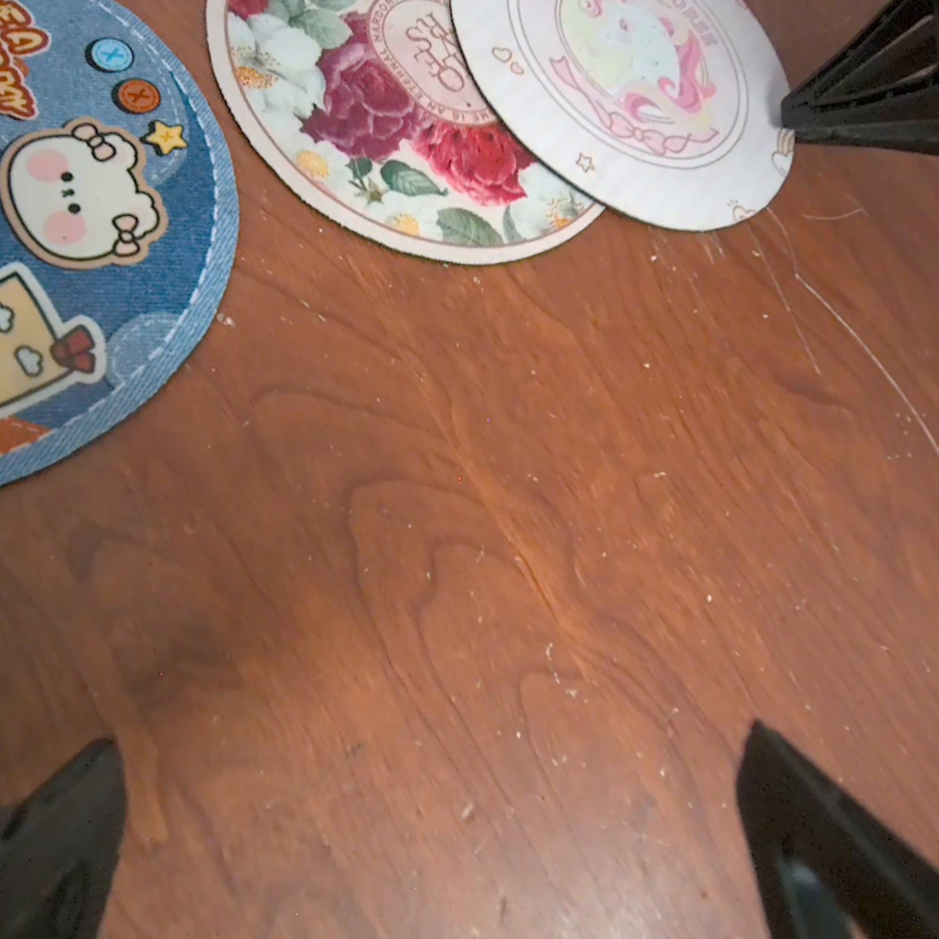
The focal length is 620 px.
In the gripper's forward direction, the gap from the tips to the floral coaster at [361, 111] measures 19.6 cm.
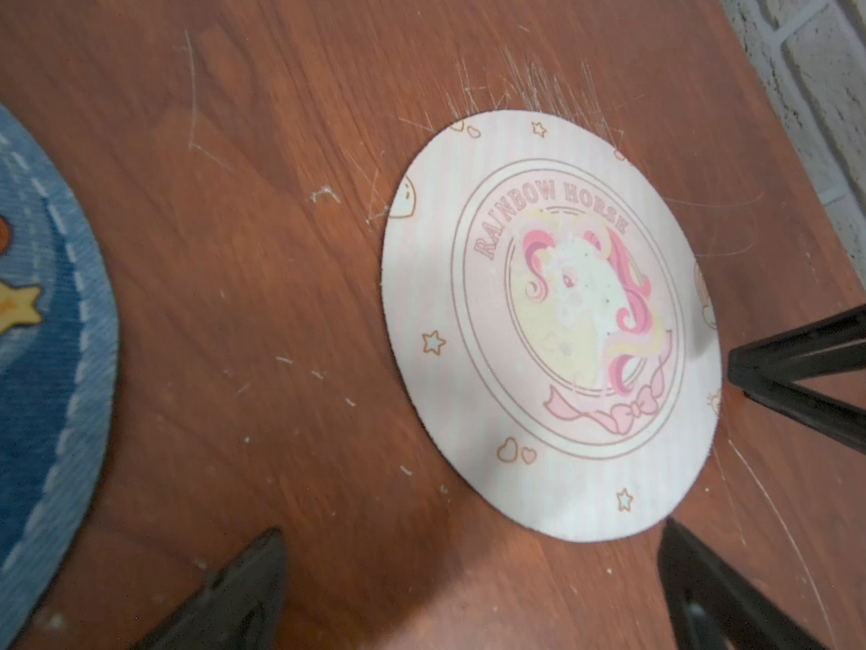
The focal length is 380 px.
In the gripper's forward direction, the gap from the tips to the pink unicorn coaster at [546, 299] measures 8.3 cm.
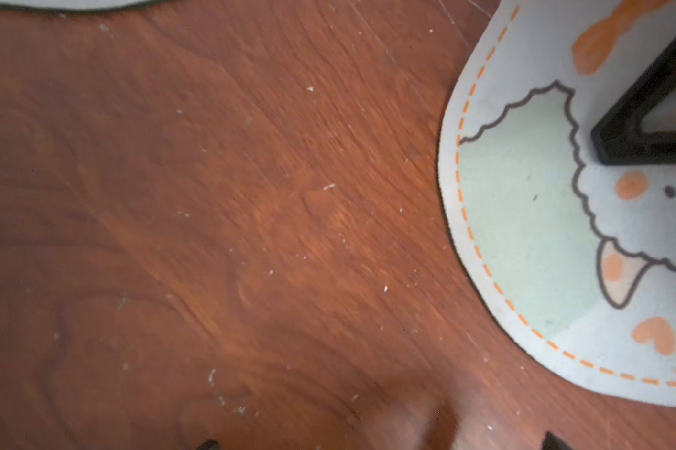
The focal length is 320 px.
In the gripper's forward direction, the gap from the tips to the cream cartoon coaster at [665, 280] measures 3.3 cm.
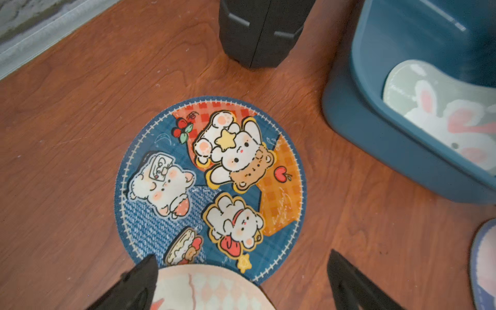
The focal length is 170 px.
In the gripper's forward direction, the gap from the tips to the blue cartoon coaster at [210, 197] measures 7.1 cm.
